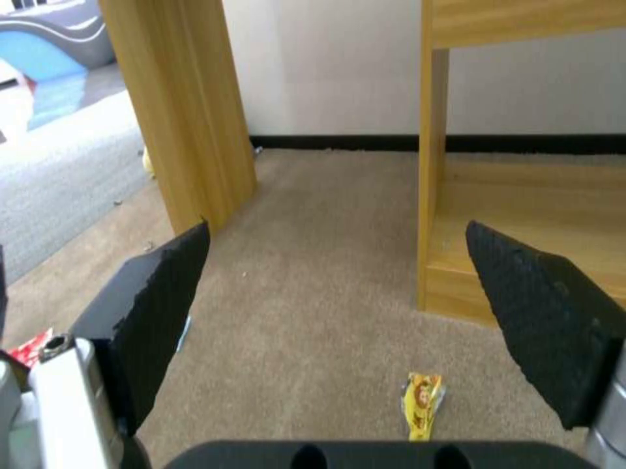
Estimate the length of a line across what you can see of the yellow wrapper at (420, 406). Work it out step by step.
Actual span ≈ 5.2 cm
Endpoints: (402, 402), (436, 411)
Span in pixels = √((436 − 402)² + (411 − 402)²) = 35 px
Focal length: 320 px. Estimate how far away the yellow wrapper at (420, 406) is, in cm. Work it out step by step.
Depth = focal length × actual span / span in pixels = 320 × 5.2 / 35 = 47.5 cm
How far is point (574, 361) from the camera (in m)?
0.074
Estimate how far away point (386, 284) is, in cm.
72.5
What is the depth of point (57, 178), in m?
1.715
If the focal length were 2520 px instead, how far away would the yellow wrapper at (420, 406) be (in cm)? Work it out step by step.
Depth = focal length × actual span / span in pixels = 2520 × 5.2 / 35 = 374.4 cm
